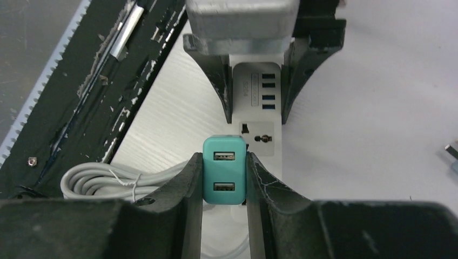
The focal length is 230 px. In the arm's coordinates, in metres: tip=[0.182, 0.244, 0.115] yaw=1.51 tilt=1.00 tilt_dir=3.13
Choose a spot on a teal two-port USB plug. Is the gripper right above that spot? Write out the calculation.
Teal two-port USB plug: at (224, 170)
Going straight down, the gripper lands at: (225, 156)
Error right in the picture ≈ 0.001 m
Error up in the picture ≈ -0.008 m
Picture right, in the arm's axes = (cos(yaw), sin(yaw)) = (cos(1.51), sin(1.51)) = (0.061, 0.998)
Picture up, in the arm's axes = (-sin(yaw), cos(yaw)) = (-0.998, 0.061)
Move = error right × picture right + error up × picture up = 0.001 × (0.061, 0.998) + (-0.008) × (-0.998, 0.061) = (0.008, 0.001) m
New position = tip + move = (0.182, 0.244) + (0.008, 0.001) = (0.190, 0.245) m
Distance to move = √(0.008² + 0.001²) = 0.008 m
Lined up (within 0.02 m)? 0.008 < 0.02, so yes
